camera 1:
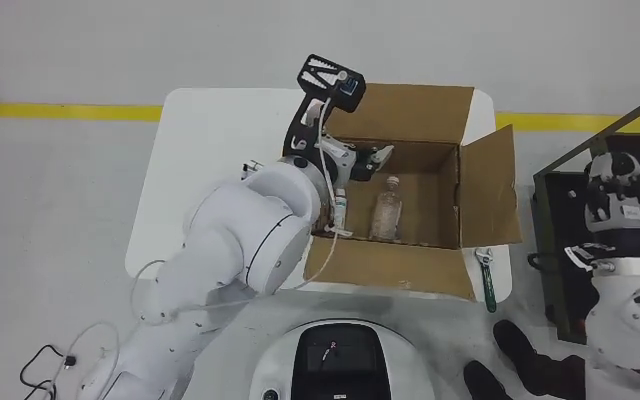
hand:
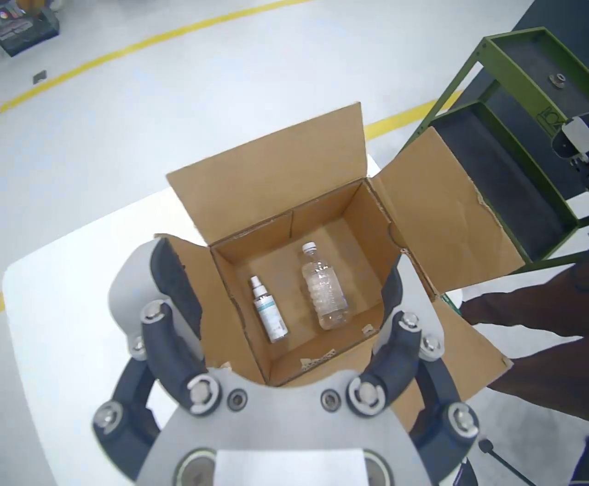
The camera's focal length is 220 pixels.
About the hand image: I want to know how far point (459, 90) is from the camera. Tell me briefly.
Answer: 1447 mm from the camera.
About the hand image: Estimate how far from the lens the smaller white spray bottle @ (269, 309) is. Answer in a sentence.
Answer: That's 448 mm.
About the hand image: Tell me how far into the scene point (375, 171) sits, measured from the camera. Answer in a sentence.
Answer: I'd say 586 mm.
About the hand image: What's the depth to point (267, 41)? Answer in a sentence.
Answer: It's about 1536 mm away.
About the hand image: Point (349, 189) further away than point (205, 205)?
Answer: yep
